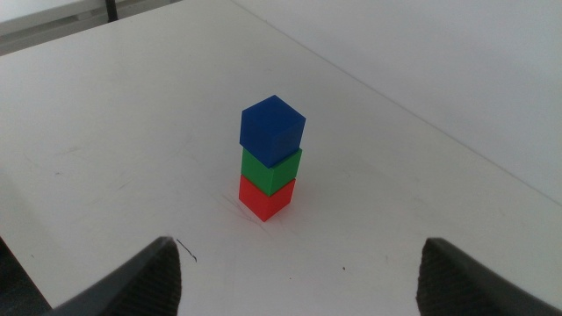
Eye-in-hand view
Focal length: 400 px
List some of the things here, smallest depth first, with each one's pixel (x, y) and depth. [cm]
- blue cube: [271, 130], 41.2 cm
- green cube: [269, 180], 45.2 cm
- red cube: [263, 206], 49.0 cm

